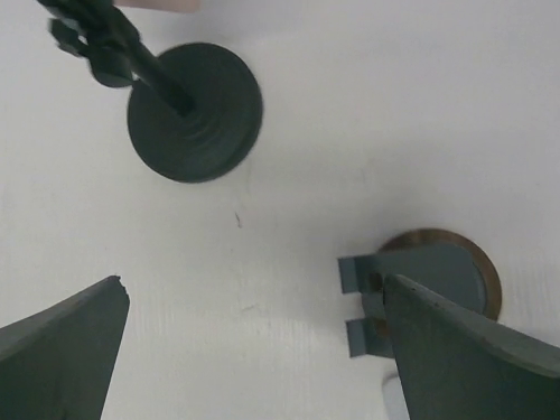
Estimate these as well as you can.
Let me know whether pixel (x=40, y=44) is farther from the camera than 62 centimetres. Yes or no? No
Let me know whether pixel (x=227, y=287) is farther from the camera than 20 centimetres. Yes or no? Yes
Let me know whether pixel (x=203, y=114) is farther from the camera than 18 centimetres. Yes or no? Yes
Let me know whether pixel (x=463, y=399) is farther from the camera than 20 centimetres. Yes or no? No
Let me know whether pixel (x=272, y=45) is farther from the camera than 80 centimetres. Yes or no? No
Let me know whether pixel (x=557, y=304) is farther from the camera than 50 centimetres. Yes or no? No
